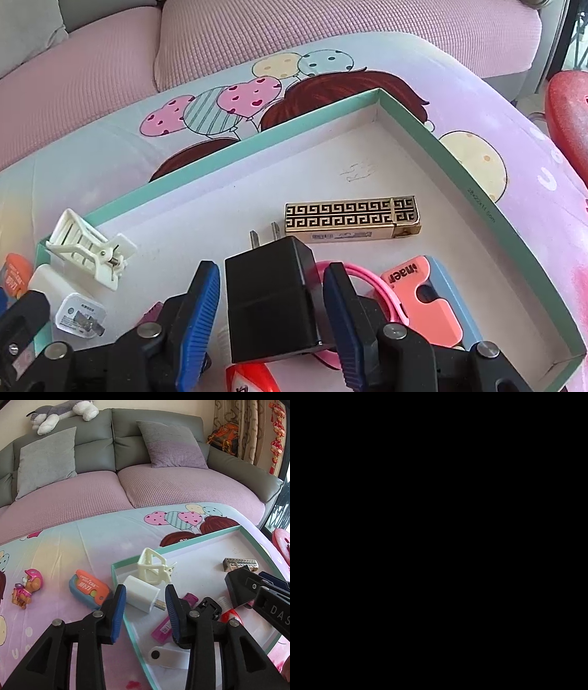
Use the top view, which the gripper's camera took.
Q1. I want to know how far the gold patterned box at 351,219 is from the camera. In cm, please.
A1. 18.3 cm

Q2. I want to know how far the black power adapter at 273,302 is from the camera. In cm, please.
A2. 12.4 cm

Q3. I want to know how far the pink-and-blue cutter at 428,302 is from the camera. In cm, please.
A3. 13.9 cm

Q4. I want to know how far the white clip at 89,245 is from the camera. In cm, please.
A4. 17.6 cm

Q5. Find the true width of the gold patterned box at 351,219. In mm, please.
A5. 24 mm

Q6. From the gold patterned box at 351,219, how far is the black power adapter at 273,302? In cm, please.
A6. 8.0 cm

